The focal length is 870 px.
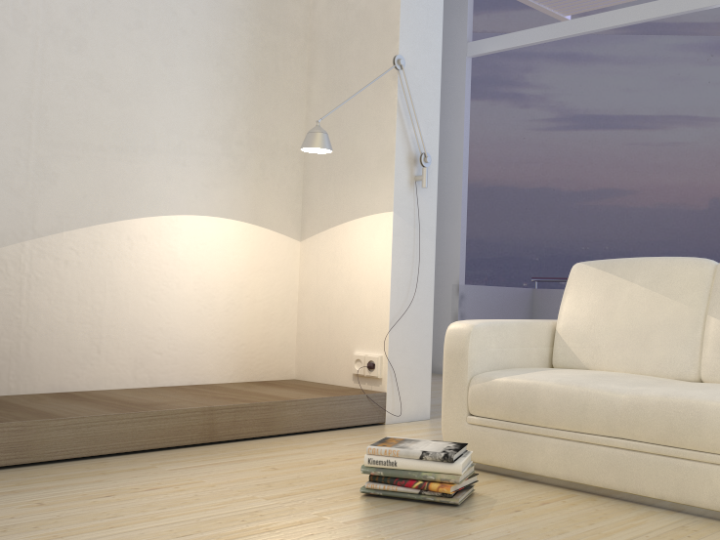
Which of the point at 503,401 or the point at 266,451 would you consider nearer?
the point at 503,401

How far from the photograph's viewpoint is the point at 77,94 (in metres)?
3.96

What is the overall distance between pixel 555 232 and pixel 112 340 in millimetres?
7512

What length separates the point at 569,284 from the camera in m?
3.80

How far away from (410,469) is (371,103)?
236cm

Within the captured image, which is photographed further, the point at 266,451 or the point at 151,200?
the point at 151,200

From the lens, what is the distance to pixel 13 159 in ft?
12.3

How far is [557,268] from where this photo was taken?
35.0 feet

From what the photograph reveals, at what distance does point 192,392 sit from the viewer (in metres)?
4.13

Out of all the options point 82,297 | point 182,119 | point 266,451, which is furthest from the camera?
point 182,119

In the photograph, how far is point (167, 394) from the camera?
3.98 metres

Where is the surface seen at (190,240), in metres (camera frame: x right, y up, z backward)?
(-0.87, 0.15, -4.41)

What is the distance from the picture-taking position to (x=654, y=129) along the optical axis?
1061 centimetres

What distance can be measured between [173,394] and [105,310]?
523mm

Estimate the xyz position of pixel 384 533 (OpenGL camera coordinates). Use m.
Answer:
(0.07, -0.72, -2.40)

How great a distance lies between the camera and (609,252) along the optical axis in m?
10.6

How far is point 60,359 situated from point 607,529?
99.0 inches

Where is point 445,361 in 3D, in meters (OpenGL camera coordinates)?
(0.34, -0.36, -3.44)

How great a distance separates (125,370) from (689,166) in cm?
841

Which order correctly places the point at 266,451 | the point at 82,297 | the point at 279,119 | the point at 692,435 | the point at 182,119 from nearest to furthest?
the point at 692,435 < the point at 266,451 < the point at 82,297 < the point at 182,119 < the point at 279,119

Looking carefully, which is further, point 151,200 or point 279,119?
point 279,119

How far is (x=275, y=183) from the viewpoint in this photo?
15.8 feet

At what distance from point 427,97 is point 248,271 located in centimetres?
135
